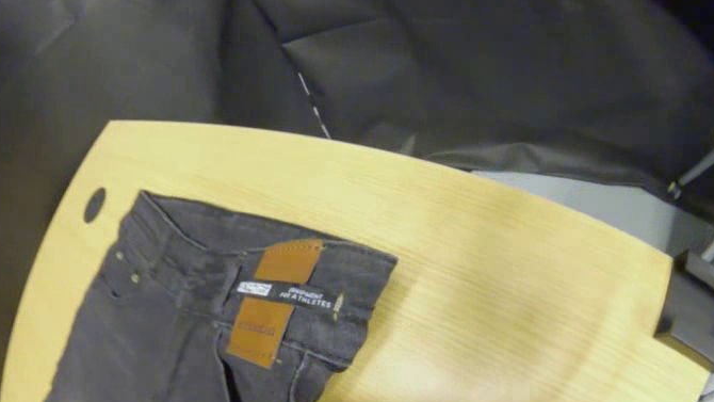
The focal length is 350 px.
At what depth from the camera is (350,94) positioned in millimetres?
847

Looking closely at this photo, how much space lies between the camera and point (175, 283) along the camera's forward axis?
22.4 cm

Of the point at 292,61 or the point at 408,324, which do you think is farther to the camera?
the point at 292,61

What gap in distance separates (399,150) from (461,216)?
2.838 ft

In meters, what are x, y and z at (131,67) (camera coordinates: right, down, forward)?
(-0.353, -0.292, 0.457)

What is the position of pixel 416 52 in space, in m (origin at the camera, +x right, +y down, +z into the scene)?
(0.153, -0.391, 0.714)

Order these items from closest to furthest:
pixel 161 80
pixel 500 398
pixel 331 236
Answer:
1. pixel 500 398
2. pixel 331 236
3. pixel 161 80

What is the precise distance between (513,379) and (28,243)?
0.658 metres

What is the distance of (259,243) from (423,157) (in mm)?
889

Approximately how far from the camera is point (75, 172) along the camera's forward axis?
435 millimetres

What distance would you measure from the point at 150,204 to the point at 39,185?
1.063ft

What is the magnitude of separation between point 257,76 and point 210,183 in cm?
51.1

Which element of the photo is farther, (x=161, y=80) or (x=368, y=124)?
(x=368, y=124)

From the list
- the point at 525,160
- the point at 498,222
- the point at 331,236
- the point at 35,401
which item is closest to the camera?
the point at 498,222

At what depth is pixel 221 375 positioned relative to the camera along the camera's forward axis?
0.168 meters

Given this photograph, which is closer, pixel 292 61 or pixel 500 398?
pixel 500 398

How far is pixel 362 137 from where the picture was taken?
38.70 inches

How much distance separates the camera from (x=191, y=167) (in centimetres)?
30.2

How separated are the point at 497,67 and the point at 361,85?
338 mm

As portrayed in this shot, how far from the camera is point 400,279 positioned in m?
0.178

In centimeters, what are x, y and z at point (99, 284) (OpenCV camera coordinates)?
(-25.9, 8.4, 26.4)

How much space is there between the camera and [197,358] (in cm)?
18.3

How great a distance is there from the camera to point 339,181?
225 millimetres
